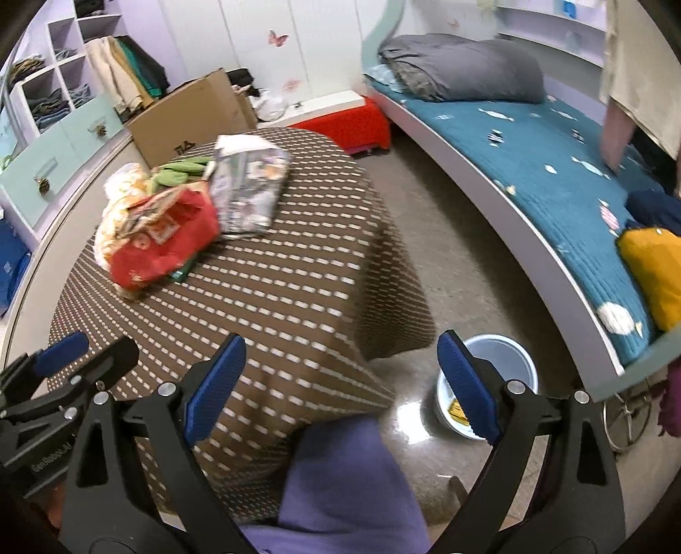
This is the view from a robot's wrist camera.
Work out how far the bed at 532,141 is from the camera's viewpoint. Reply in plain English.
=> 717 mm or so.
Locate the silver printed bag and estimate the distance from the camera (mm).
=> 251,187, 239 mm
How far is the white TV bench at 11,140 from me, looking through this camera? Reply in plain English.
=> I can't answer that: there isn't a white TV bench in the photo.
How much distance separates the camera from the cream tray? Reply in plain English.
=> There isn't a cream tray in this view.
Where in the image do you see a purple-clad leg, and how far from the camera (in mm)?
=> 340,477, 258 mm
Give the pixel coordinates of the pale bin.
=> 508,359
